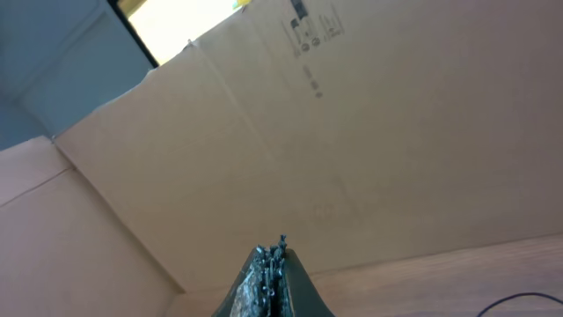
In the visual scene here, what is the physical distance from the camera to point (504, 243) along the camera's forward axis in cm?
68.4

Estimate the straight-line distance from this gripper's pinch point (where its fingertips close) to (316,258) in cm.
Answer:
84.0

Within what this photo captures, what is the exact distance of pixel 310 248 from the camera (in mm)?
865

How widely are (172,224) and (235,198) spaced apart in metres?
0.299

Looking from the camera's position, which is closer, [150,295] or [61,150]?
[61,150]

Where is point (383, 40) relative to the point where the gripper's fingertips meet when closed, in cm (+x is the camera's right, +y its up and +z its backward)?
(19.7, 25.4, -44.1)

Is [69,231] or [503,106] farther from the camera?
[69,231]

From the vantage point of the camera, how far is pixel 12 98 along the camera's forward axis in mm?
3150

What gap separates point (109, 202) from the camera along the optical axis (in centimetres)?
103.1

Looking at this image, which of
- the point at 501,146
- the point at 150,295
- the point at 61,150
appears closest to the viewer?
the point at 501,146

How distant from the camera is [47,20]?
101.15 inches

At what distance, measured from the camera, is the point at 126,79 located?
2.683 m

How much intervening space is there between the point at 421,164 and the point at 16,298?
113.8cm

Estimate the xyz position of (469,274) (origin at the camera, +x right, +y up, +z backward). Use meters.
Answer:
(0.452, -0.277, -0.670)

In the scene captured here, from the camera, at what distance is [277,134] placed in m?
0.699

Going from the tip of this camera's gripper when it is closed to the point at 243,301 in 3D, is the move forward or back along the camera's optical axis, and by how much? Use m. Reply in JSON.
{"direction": "back", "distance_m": 0.034}

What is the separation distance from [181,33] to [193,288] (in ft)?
6.982

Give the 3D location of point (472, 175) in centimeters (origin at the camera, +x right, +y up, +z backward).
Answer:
(42.4, -4.0, -61.9)

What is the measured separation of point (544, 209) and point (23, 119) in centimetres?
438.8

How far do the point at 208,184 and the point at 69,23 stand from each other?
2.682 m

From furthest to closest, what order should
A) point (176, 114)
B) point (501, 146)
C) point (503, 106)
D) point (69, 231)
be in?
point (69, 231) → point (176, 114) → point (501, 146) → point (503, 106)

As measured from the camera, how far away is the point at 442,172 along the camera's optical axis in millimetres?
634

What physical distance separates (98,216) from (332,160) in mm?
913

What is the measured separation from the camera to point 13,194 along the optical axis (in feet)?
2.855

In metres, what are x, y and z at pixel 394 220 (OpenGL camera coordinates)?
(0.298, -0.163, -0.733)

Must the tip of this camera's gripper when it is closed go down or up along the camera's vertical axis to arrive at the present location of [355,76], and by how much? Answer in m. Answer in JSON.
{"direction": "up", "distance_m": 0.200}
